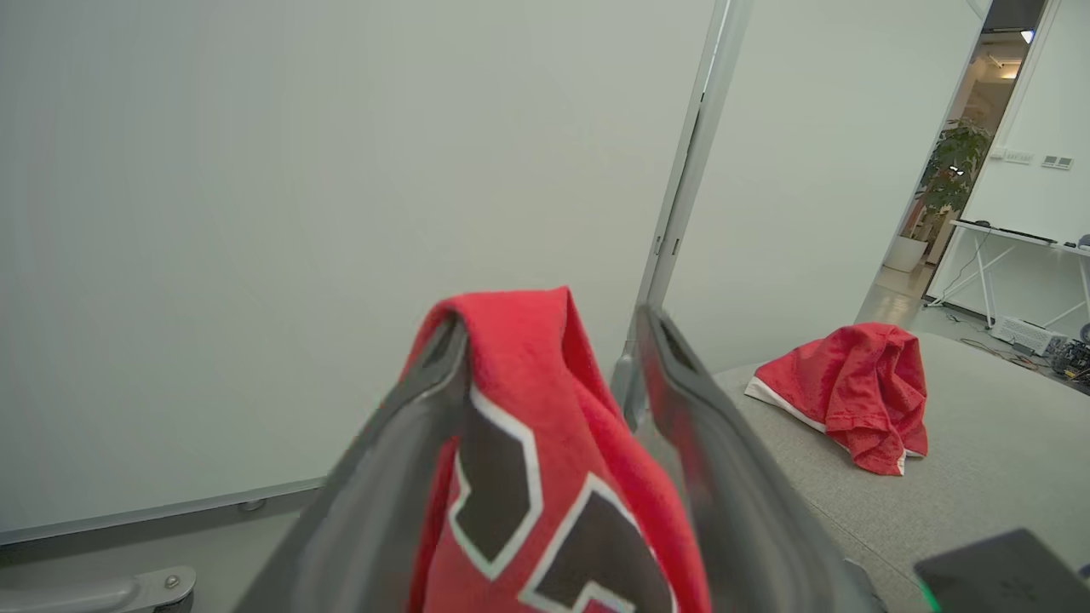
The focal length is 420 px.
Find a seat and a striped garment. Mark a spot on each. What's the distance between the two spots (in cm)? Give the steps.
Seat: pixel (979, 476), depth ~ 45.8 cm
Striped garment: pixel (851, 392), depth ~ 46.9 cm
Difference in the image plane ~ 18.7 cm
Depth difference = 46.9 - 45.8 = 1.1 cm
Distance = sqrt(difference in the image plane**2 + depth difference**2) = sqrt(18.7**2 + 1.1**2) = 18.7 cm
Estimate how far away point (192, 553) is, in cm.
55.9
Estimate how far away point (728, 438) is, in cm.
7.6
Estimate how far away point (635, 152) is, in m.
0.704
